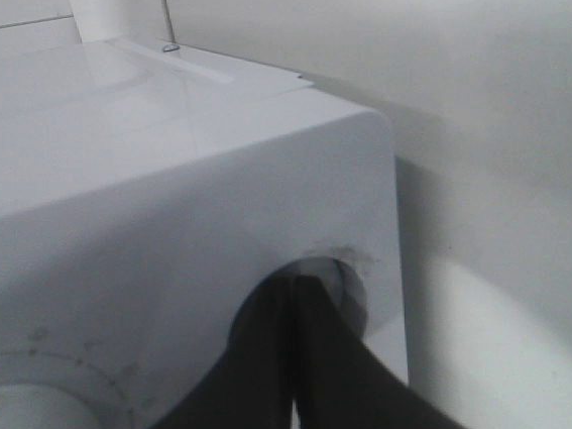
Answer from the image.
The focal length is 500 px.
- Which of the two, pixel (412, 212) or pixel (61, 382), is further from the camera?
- pixel (412, 212)
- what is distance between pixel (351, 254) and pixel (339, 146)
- about 1.0in
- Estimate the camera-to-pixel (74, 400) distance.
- about 3.7in
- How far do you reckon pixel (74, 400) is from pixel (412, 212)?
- about 3.7in
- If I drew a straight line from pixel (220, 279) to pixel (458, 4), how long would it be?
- about 3.0in
